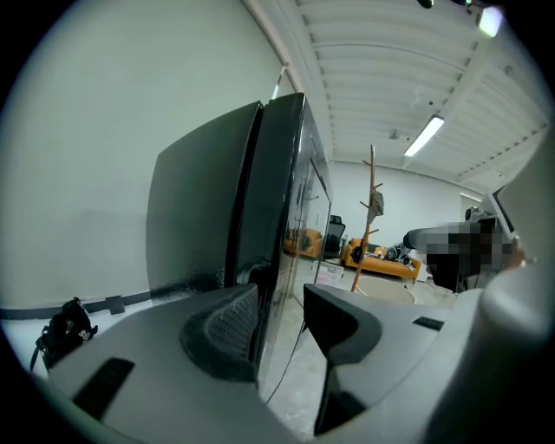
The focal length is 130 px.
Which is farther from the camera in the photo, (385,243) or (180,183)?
(385,243)

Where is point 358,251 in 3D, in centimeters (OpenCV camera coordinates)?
(64.7, 26.3, 96.1)

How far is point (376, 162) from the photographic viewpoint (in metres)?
2.795

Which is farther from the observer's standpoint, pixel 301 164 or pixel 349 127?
pixel 349 127

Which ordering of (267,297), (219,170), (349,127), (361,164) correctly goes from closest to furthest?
(267,297) → (219,170) → (349,127) → (361,164)

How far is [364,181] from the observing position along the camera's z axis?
117.63 inches

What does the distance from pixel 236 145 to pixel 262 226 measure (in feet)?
0.276

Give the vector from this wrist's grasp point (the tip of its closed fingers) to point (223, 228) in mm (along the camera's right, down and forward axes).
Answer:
(-57, -45, 1)

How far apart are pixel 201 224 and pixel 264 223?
69 mm

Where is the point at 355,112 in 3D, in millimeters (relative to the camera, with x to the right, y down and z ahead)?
(1297, -1831, 1686)

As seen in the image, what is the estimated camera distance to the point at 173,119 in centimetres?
39.3

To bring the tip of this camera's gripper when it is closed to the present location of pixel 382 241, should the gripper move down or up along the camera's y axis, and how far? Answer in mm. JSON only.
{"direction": "down", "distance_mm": 499}

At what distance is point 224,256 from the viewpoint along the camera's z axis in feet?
0.358

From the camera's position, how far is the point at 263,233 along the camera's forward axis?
10.2 cm

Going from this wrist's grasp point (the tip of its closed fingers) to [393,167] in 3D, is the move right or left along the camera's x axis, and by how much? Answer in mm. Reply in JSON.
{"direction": "right", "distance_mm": 2970}

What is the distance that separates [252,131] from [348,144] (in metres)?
3.510

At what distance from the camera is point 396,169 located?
2646mm

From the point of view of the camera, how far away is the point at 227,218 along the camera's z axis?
110 mm

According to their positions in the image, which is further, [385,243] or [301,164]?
[385,243]

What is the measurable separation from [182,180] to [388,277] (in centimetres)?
347.4

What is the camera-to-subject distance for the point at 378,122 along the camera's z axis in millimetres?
1697

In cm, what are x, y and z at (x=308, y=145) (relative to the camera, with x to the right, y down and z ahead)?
(2.8, -7.0, 11.4)

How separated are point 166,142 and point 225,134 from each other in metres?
0.563

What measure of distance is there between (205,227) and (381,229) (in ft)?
12.081

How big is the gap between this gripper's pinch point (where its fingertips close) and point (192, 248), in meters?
0.103

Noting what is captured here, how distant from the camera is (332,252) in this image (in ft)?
7.604

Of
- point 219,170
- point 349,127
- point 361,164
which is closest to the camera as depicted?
point 219,170
